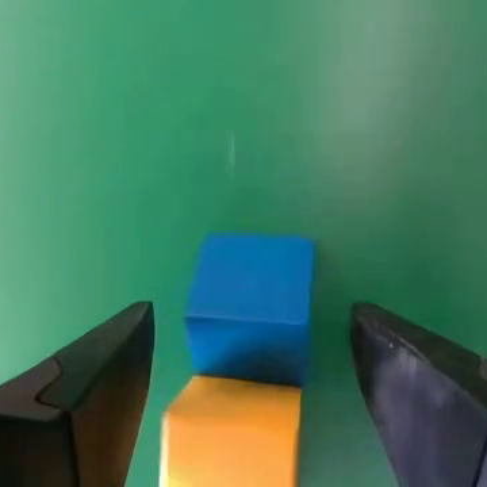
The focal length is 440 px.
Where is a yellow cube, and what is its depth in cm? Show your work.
Position in the image: (233, 432)
Edges: (162, 430), (299, 434)
Size in the image = sqrt((299 - 162)**2 + (434 - 430)**2) = 137 px
True size ~ 3.0 cm
Depth = focal length * true size / size in the image = 440 * 3.0 / 137 = 9.6 cm
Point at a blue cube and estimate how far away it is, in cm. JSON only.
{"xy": [250, 305], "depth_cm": 10.5}
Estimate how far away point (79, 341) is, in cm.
8.0
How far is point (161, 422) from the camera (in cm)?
13.0
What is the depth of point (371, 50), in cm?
11.8
